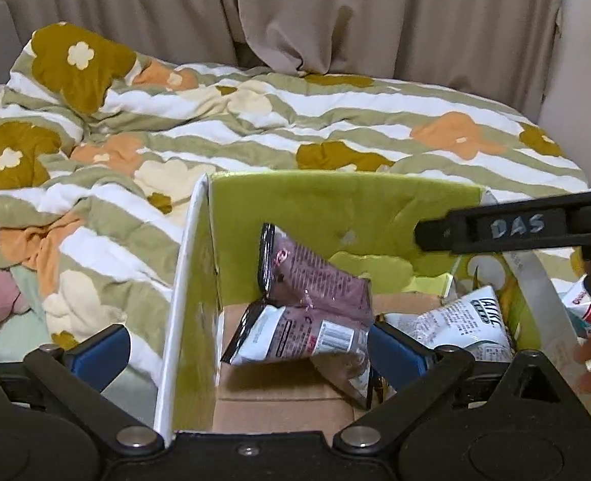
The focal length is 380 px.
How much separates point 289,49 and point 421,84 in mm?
492

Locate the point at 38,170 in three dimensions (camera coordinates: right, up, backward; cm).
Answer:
(-55.3, 15.6, -68.0)

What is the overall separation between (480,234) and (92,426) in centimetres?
15.9

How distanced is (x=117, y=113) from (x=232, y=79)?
39.9 centimetres

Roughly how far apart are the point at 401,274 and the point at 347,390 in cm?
13.1

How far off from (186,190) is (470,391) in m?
0.706

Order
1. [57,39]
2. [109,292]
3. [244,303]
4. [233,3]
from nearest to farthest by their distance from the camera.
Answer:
[244,303] → [109,292] → [57,39] → [233,3]

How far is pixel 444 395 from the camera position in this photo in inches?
3.11

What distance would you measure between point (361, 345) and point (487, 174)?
0.807 m

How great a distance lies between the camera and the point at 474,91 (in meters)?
1.344

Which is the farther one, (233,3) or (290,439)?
(233,3)

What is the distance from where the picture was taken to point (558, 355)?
0.693 feet

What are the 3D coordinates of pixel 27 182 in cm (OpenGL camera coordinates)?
(-56.8, 12.6, -65.8)

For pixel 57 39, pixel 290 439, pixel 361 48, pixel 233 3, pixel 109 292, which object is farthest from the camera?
pixel 361 48

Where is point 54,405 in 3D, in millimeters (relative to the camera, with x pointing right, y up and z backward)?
(-53, -38, -67)

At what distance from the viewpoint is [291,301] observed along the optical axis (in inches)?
10.26

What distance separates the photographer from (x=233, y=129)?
2.968 ft

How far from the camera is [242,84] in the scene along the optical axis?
3.407 ft

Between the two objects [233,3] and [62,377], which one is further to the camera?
[233,3]

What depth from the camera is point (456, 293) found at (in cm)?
35.6

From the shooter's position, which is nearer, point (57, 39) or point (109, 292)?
point (109, 292)

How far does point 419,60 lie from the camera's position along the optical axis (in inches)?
51.40

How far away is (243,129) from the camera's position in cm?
91.2
